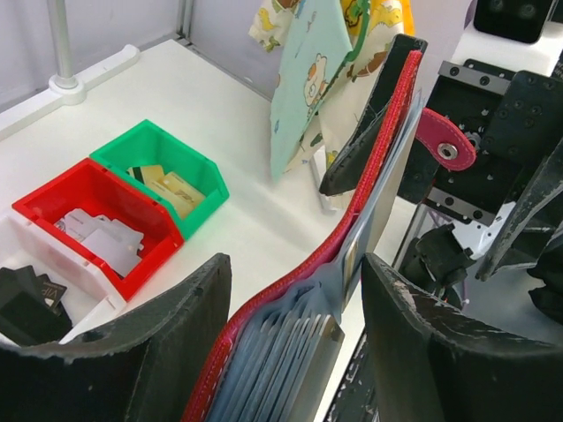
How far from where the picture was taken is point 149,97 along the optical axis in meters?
0.783

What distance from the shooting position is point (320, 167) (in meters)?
0.789

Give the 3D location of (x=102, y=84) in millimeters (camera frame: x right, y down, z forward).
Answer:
(-350, -250, 766)

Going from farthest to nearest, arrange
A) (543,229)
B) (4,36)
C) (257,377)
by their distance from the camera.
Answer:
1. (4,36)
2. (543,229)
3. (257,377)

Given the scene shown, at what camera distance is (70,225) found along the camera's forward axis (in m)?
0.560

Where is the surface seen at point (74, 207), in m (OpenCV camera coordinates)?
(-0.306, -0.006, 0.579)

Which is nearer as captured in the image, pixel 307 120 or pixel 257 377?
pixel 257 377

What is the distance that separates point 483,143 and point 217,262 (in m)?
0.187

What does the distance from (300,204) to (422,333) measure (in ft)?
2.165

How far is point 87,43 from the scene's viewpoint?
0.758 meters

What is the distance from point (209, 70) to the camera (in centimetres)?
89.6

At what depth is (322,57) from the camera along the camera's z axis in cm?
54.0

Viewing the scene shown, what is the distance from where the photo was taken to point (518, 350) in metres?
0.053

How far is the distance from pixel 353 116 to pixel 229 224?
0.913 ft

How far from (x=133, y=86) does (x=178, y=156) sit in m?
0.251

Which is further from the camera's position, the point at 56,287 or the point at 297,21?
the point at 297,21

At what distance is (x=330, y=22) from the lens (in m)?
0.504

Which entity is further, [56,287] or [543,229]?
[56,287]

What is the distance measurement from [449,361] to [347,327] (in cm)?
57.5

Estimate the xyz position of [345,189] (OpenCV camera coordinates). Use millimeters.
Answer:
(37, -13, 223)

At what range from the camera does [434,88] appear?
0.251m

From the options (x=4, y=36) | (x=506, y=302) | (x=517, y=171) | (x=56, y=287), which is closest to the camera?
(x=517, y=171)
